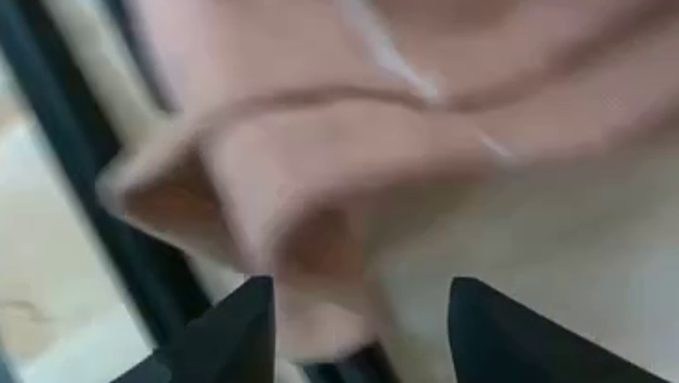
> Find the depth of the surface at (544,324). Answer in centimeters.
8.5 centimeters
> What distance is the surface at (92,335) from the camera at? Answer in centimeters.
26.0 centimeters
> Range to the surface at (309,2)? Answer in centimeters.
15.9 centimeters
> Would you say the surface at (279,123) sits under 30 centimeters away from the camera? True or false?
true
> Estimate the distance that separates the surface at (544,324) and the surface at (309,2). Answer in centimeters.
10.7 centimeters
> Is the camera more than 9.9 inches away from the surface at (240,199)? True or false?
false
